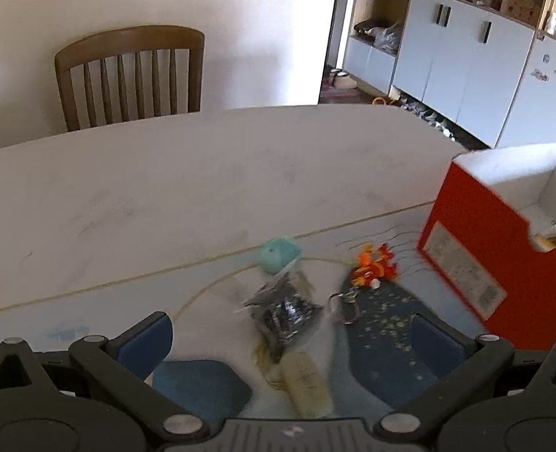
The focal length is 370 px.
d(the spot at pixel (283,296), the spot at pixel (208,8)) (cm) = 108.6
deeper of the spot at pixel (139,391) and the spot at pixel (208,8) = spot at pixel (208,8)
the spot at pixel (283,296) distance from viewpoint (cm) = 26.9
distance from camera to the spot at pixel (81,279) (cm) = 29.1
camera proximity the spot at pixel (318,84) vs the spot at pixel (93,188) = spot at pixel (93,188)
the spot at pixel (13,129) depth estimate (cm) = 94.6
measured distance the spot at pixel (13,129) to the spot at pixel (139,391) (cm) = 125.2
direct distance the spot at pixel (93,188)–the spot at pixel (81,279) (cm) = 13.6
